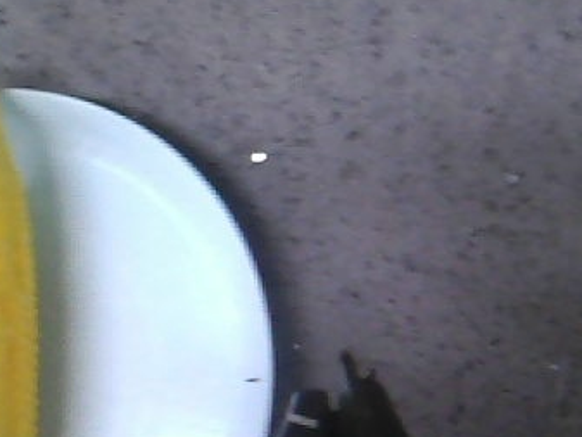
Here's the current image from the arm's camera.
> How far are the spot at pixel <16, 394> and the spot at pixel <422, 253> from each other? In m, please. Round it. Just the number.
0.12
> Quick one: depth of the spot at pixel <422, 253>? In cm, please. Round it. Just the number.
26
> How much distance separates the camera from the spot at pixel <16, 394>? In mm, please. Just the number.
239
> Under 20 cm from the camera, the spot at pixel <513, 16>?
No
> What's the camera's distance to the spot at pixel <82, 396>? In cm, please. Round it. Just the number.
26
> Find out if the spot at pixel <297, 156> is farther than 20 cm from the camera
Yes
